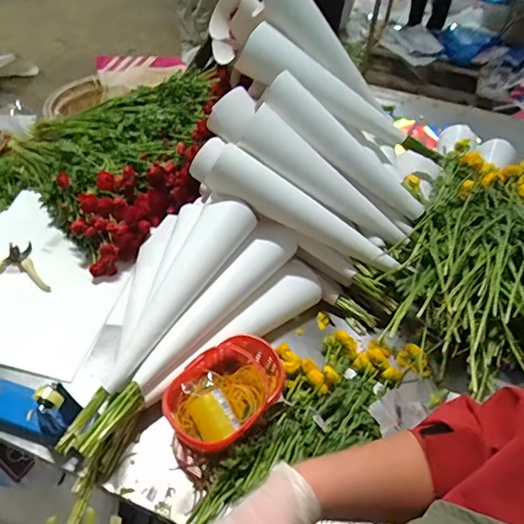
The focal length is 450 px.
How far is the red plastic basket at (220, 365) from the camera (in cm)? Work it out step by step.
Endpoints: (271, 346), (178, 439)
Physical size ≈ 21.7 cm
Size in pixels = √((271 − 178)² + (439 − 346)²) = 132 px
Distance = focal length × physical size ÷ size in pixels = 450 × 21.7 ÷ 132 = 74.0 cm
